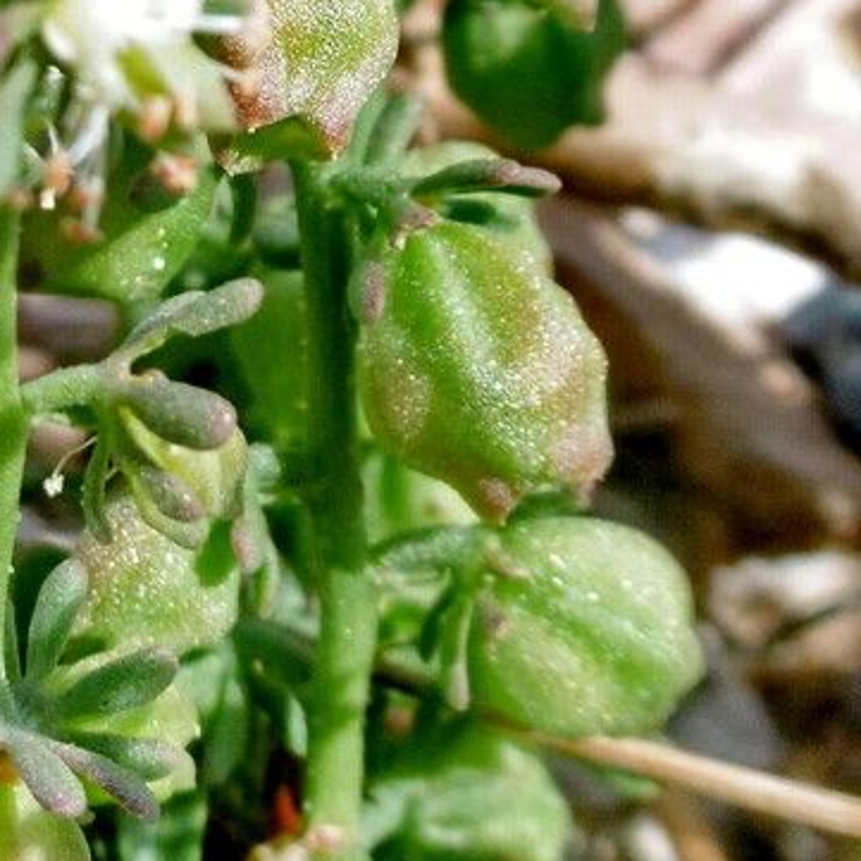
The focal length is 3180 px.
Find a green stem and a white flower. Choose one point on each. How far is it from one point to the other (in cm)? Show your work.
Green stem: pixel (337, 518), depth ≈ 10.5 cm
White flower: pixel (134, 63), depth ≈ 8.2 cm
Difference across the image ≈ 1.5 cm
Depth difference = 10.5 - 8.2 = 2.3 cm
Distance = √(difference across the image² + depth difference²) = √(1.5² + 2.3²) = 2.7 cm
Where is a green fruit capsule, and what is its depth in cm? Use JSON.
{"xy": [482, 370], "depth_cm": 9.9}
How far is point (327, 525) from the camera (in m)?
0.11
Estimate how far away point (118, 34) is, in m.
0.08
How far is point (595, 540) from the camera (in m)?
0.11
